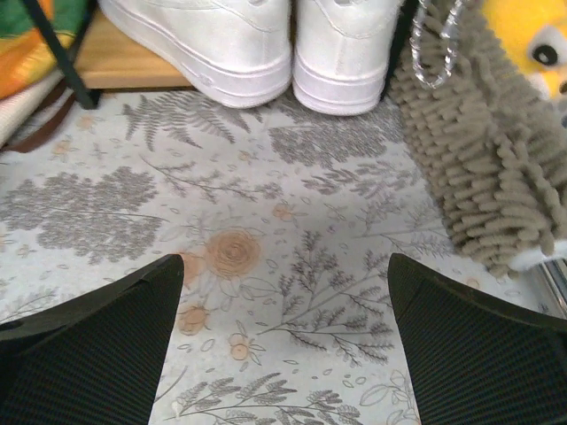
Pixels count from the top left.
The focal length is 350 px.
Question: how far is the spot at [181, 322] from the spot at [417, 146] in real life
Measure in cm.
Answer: ~23cm

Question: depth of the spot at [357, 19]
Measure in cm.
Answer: ~24cm

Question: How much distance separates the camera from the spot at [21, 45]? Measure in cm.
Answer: ~29cm

